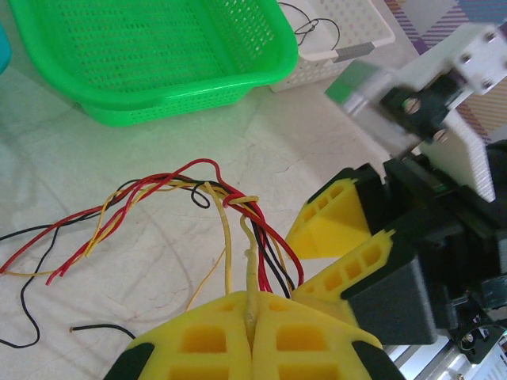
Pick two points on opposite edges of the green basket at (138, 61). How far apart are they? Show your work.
Real size ~ 24.4 cm
Edge pixels: (34, 62), (295, 62)
Size in the image = 295 - 34 = 261 px
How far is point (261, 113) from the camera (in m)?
0.425
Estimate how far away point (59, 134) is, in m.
0.314
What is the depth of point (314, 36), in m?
0.527
